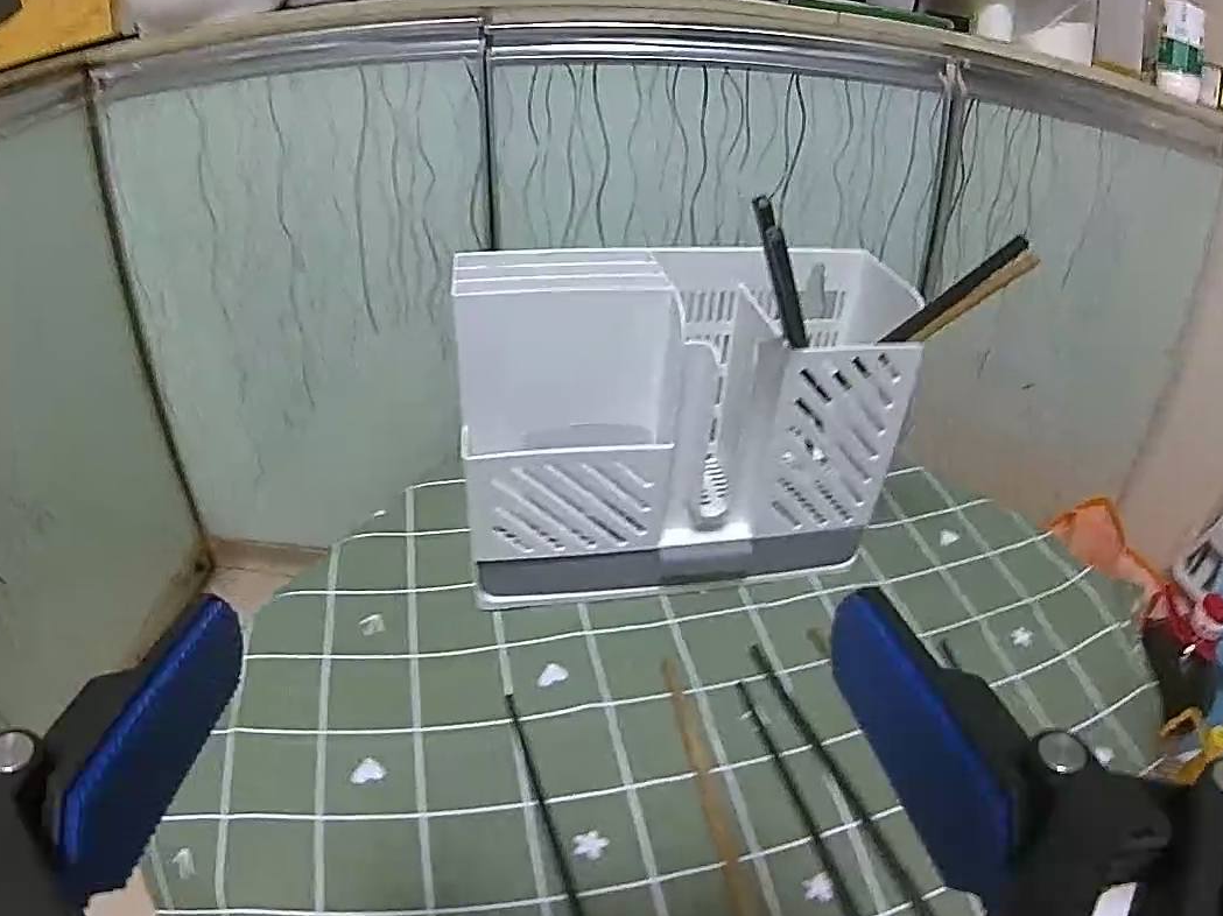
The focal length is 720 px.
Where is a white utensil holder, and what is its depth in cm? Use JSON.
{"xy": [646, 435], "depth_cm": 36.0}
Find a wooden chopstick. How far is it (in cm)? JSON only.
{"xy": [743, 903], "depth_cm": 24.7}
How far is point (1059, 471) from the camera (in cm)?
75.5
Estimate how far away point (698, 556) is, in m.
0.39
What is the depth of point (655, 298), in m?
0.33
